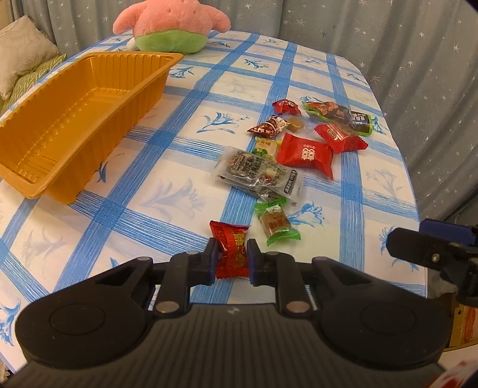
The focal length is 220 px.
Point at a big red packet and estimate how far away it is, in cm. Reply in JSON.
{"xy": [304, 154], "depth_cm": 22.6}
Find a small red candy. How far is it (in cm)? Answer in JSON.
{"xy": [231, 239], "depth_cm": 16.1}
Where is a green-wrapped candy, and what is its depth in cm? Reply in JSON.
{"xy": [276, 222], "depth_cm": 18.2}
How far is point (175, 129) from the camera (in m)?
0.263
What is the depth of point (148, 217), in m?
0.190
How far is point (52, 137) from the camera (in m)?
0.243
